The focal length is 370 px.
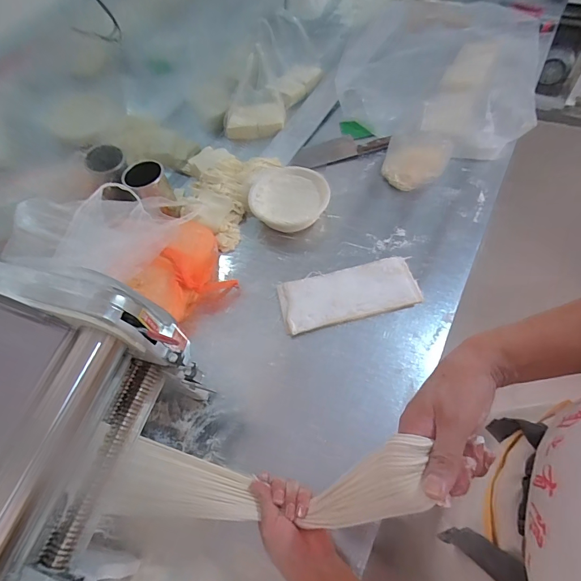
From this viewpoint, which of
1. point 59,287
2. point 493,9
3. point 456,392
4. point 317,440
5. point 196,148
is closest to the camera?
point 456,392

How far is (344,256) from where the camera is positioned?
0.883 meters

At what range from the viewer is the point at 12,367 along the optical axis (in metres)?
0.427

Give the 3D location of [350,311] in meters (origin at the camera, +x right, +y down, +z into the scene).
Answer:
(0.127, 0.043, 0.781)

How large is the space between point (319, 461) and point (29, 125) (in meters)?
1.439

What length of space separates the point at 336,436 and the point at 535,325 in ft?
1.364

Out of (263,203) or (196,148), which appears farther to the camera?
(196,148)

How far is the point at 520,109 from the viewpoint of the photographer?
103.9 centimetres

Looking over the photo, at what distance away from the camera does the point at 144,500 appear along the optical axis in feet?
1.631

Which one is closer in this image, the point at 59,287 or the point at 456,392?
the point at 456,392

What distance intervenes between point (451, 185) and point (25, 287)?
0.955 meters

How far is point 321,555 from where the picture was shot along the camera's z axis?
1.534 feet

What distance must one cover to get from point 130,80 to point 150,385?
1.197 meters

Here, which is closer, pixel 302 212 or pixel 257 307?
pixel 257 307

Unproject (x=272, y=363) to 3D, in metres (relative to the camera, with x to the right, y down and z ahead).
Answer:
(-0.036, 0.147, 0.748)

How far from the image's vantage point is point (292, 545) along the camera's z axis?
474 mm

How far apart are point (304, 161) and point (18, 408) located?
894mm

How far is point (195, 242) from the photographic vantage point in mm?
865

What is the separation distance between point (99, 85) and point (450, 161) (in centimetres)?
118.3

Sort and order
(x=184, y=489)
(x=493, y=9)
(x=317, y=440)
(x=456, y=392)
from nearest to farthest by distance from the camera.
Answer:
(x=456, y=392) → (x=184, y=489) → (x=317, y=440) → (x=493, y=9)

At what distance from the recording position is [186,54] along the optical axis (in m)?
1.236

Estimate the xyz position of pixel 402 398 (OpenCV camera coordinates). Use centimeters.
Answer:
(21.0, 20.3, 69.7)

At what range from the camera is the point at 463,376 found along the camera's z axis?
33.8 cm
